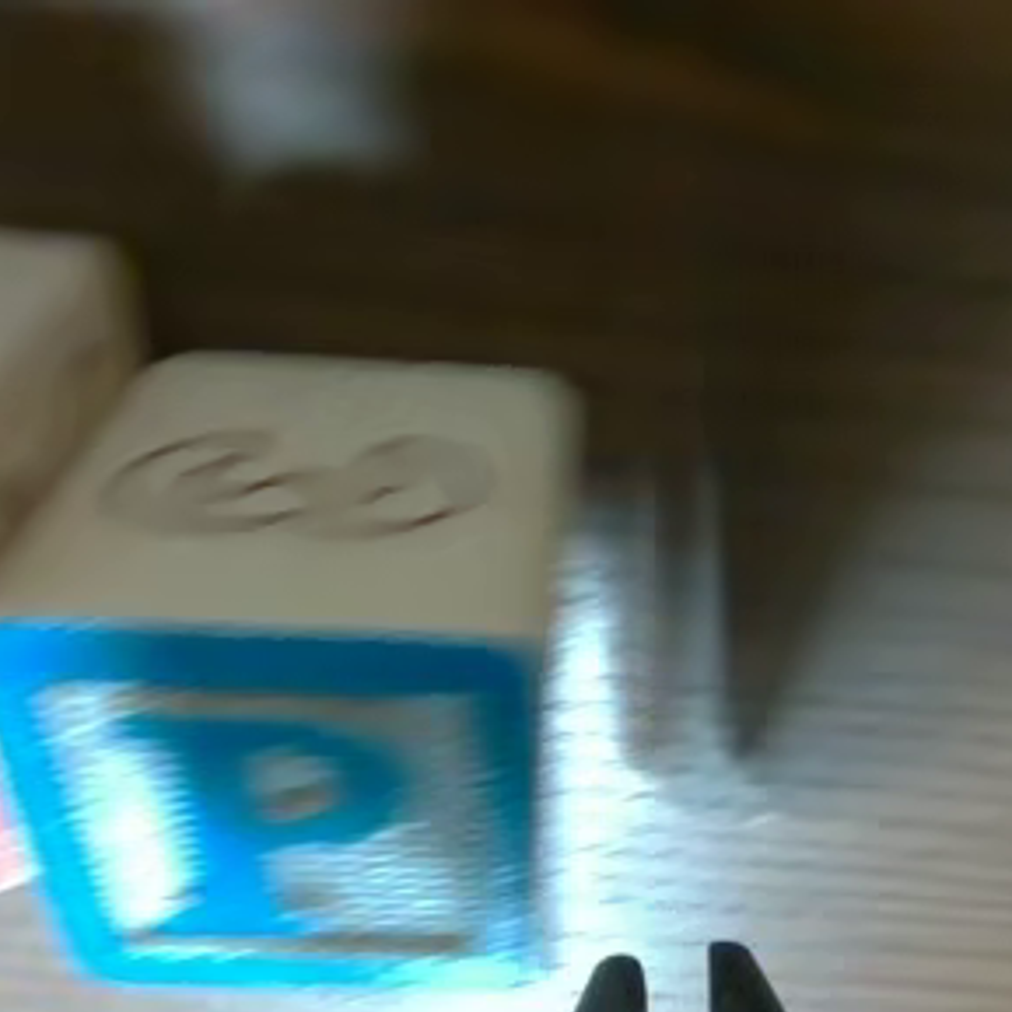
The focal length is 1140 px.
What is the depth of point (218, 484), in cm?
6.6
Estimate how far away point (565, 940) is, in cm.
12.0
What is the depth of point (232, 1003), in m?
0.126
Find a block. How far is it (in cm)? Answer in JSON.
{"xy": [260, 611], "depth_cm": 5.8}
